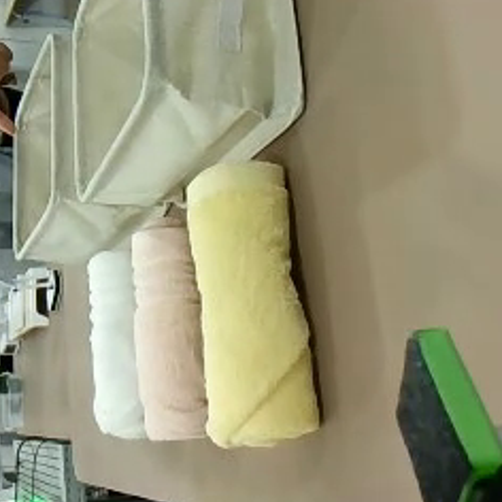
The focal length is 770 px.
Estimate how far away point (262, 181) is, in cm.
58.3
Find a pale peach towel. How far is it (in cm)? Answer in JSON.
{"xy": [164, 271], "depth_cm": 72.0}
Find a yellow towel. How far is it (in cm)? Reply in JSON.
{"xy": [258, 362], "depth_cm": 53.2}
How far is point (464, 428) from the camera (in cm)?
10.1
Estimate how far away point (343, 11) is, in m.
0.55
